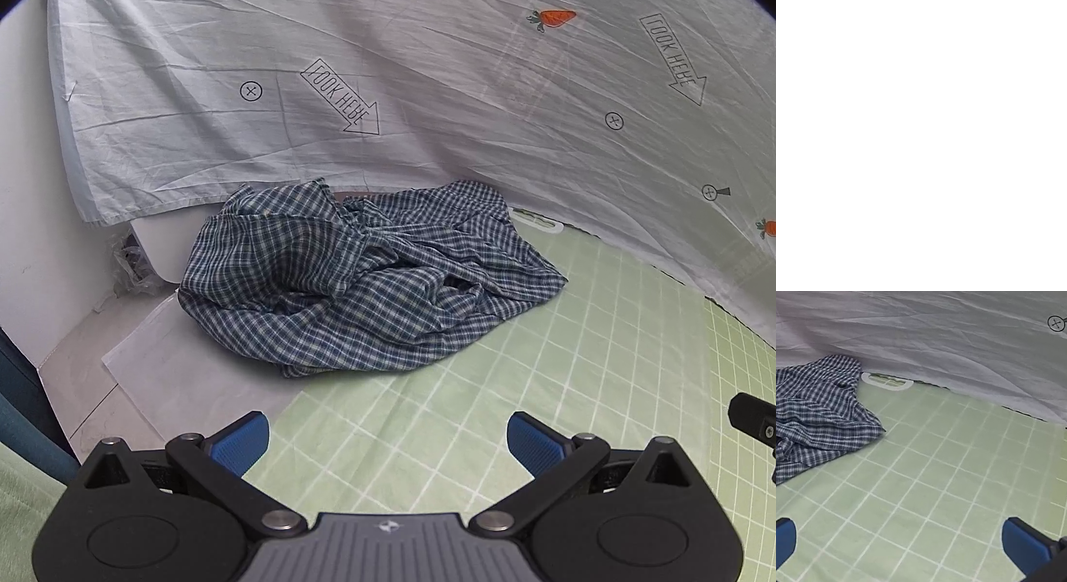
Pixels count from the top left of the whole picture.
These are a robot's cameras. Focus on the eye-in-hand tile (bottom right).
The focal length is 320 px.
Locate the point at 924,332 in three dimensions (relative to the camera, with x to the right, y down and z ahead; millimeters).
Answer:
(6, -182, 550)

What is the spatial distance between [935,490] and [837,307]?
37.3cm

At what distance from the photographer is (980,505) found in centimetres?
38.3

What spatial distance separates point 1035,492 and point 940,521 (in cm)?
13.4

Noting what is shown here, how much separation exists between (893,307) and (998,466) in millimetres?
323

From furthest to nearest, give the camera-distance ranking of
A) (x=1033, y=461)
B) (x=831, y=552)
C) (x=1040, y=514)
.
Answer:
(x=1033, y=461)
(x=1040, y=514)
(x=831, y=552)

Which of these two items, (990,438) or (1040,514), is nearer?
(1040,514)

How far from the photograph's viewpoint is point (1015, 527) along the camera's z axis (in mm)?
117

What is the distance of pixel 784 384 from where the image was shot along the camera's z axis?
529mm

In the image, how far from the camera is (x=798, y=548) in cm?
31.9

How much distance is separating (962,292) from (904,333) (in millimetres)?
129

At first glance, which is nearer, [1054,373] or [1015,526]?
[1015,526]

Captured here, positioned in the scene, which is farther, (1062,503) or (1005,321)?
(1005,321)

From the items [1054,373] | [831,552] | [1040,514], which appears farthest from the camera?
[1054,373]

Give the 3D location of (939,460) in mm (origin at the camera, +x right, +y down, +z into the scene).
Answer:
(24, 33, 438)

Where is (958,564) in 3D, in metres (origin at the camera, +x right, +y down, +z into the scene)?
(0.040, 0.133, 0.321)

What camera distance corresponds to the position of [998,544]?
0.341 m

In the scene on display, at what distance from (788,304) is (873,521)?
1.405 ft

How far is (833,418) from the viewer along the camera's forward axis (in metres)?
0.446

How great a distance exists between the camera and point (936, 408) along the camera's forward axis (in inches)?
20.78

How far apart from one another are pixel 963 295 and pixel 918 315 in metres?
0.088

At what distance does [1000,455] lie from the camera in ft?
1.488

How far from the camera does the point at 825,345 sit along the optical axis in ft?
1.917
